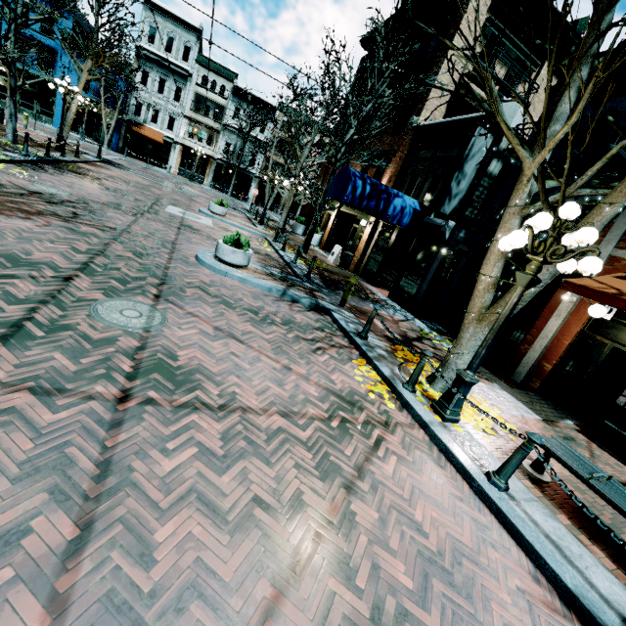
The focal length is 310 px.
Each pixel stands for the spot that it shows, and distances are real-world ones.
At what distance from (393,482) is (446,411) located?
6.63 feet

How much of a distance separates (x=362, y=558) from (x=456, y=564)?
102cm

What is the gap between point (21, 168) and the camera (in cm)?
1072

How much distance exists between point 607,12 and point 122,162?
3063cm

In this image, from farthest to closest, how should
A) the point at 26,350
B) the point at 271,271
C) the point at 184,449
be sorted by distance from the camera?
the point at 271,271 > the point at 26,350 > the point at 184,449

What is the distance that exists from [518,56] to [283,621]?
2124cm

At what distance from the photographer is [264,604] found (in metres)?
2.10

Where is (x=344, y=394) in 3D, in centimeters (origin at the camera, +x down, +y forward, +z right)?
(132, 505, 51)

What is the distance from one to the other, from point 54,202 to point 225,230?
23.2 ft

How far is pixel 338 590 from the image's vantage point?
2.36 meters

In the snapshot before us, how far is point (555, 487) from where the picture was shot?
465cm

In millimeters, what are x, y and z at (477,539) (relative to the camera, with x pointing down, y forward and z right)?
(2411, 3332, 1755)

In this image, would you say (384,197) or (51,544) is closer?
(51,544)

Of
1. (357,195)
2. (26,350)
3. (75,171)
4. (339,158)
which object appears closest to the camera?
(26,350)

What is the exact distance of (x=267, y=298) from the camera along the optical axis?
800cm

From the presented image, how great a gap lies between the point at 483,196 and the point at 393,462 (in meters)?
10.8

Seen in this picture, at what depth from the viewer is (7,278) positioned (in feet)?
14.6

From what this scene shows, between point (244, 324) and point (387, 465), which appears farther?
point (244, 324)

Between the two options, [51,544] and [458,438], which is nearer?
[51,544]

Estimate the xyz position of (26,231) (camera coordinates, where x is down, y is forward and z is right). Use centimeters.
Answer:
(-162, 620, -566)

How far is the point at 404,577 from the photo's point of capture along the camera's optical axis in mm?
2639

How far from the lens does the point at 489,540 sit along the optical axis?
133 inches

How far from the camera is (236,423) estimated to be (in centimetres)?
355
